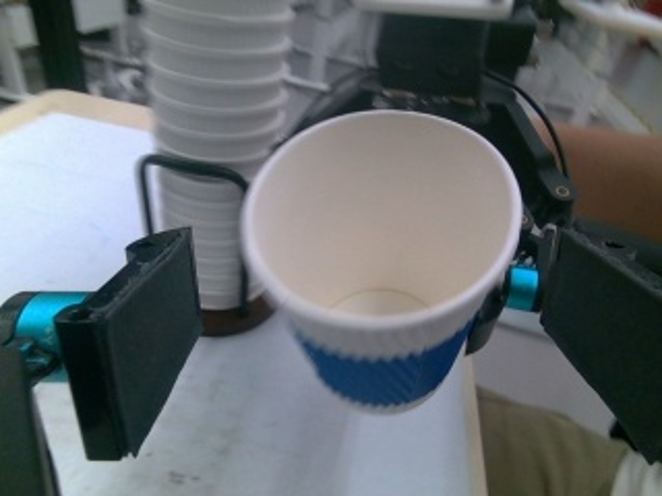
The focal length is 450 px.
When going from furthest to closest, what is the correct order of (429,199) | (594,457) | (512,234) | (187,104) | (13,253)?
(594,457), (13,253), (187,104), (429,199), (512,234)

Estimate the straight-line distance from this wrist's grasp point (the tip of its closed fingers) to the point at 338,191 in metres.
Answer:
0.038

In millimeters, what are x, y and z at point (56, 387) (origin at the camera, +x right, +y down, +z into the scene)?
(-165, 84, 268)

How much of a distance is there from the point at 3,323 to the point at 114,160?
469 millimetres

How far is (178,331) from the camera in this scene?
8.7 centimetres

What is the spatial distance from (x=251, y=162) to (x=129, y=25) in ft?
11.239

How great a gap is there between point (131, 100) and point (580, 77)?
2.640 meters

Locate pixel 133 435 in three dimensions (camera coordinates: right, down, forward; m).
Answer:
(-0.032, 0.030, 0.071)

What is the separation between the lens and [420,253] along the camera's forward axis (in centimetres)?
14.7

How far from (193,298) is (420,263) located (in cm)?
8.1

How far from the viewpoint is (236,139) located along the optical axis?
0.247 metres

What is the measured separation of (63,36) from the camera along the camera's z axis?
1155 mm

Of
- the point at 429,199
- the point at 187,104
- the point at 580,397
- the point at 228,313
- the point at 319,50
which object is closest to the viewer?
the point at 429,199

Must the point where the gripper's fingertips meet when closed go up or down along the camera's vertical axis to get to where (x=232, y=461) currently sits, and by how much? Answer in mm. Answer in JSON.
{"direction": "down", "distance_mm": 114}

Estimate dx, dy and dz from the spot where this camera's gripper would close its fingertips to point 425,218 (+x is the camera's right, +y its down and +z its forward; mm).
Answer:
(19, -16, 28)

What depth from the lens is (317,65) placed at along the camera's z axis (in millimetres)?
2867

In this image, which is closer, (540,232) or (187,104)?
(540,232)

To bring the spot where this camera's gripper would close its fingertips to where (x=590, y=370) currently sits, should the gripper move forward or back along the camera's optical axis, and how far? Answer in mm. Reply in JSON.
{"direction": "back", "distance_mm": 27}

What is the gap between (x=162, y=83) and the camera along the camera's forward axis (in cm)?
23.4

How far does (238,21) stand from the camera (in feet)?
0.697

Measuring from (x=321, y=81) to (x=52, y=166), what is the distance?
2662mm

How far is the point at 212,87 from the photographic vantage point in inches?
8.96

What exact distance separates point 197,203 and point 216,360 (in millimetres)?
108

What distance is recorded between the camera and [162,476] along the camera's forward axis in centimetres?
23.8

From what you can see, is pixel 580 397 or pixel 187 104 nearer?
pixel 187 104

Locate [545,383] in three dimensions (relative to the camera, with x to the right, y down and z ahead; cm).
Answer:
(52.6, 33.3, 110.0)

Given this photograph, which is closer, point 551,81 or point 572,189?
point 572,189
